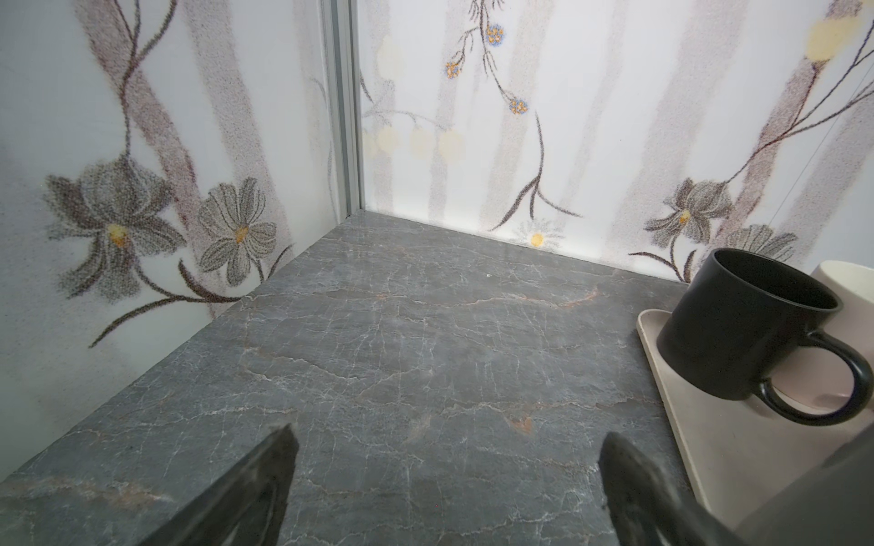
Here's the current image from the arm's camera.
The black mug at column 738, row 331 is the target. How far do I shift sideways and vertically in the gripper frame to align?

Right 228 millimetres and down 59 millimetres

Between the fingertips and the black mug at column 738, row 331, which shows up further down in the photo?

The fingertips

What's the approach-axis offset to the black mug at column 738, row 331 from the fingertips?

127 millimetres

